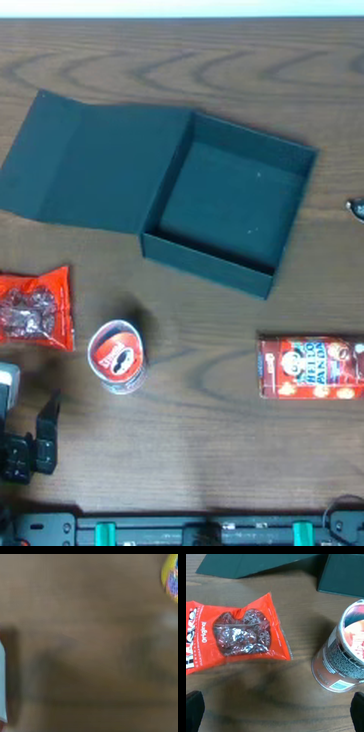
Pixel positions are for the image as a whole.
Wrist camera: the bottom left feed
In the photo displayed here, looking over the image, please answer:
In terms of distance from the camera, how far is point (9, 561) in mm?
252

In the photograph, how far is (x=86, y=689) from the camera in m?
0.214

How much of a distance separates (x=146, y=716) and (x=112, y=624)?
77 millimetres

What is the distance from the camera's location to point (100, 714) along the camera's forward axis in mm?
208

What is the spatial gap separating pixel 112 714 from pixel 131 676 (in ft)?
0.108

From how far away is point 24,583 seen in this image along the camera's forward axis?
0.800ft

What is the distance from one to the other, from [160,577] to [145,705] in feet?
0.383

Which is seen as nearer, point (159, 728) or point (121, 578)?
point (159, 728)

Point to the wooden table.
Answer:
[78, 616]

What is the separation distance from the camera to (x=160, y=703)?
0.215 meters

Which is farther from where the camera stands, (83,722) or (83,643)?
(83,643)

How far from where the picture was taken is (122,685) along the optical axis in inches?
8.57

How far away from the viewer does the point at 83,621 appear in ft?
0.771

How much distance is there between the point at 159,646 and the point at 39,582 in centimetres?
11.9

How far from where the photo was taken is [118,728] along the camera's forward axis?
20.6 centimetres

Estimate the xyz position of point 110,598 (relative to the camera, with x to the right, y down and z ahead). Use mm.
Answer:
(18, -40, 245)

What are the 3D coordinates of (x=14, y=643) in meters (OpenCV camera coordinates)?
(-0.062, 0.000, 0.222)
